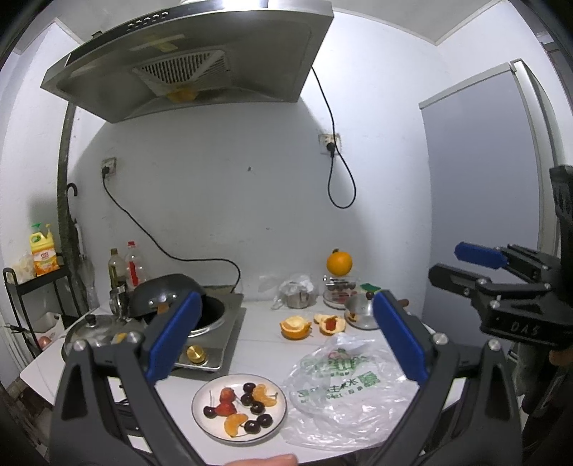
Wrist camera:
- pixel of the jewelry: jewelry not visible
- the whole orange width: 9.7cm
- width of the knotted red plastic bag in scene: not in frame
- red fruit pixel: (330,324)
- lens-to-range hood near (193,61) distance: 49.6cm
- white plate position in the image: (201,396)
